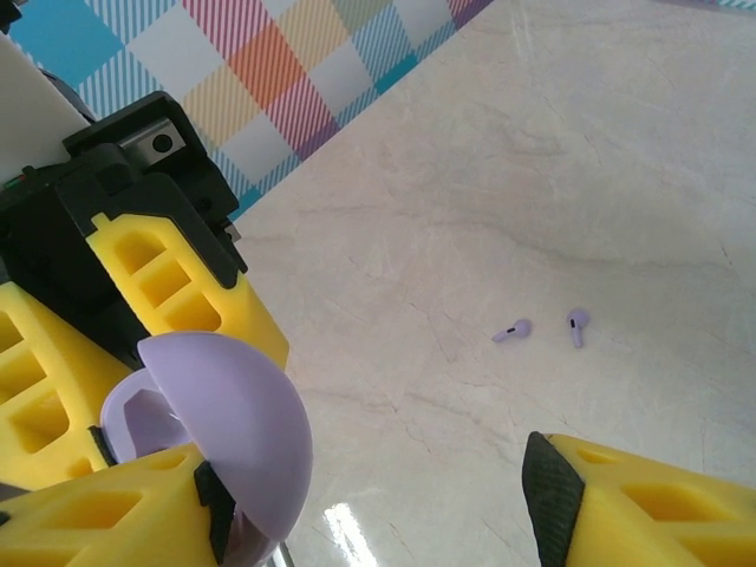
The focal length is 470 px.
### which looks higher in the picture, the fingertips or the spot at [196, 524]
The fingertips are higher in the picture.

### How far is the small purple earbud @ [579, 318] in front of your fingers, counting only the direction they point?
Still 281 mm.

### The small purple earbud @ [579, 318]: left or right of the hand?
Right, I think.

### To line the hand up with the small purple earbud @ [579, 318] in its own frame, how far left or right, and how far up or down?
You'd move 177 mm to the right and 131 mm down.

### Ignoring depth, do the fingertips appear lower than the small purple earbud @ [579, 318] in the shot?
Yes.

